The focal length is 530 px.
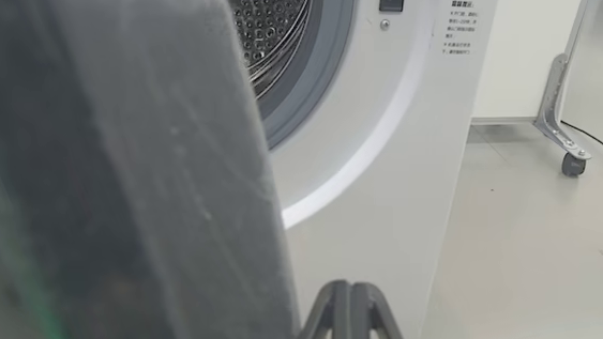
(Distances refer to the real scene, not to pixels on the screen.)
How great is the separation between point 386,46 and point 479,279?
0.50m

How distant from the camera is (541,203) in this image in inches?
38.71

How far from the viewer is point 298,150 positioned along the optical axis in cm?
47.7

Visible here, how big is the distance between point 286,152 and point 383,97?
0.10m

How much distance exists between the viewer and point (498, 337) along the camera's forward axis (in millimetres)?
691

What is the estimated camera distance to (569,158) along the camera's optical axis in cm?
108.3

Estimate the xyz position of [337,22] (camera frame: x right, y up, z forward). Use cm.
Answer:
(3.0, 11.5, 41.9)

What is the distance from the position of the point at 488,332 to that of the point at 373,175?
0.36m

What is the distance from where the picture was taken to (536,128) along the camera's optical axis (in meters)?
1.26

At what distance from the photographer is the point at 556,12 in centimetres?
105.4

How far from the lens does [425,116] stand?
0.46 m

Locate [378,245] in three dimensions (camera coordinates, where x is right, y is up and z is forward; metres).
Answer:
(0.082, -0.082, 0.538)

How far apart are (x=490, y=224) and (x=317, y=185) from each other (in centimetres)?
54.5

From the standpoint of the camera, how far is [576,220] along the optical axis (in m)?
0.94

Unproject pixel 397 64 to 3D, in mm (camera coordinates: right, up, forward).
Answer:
(84, 89, 449)

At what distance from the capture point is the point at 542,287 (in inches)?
30.86
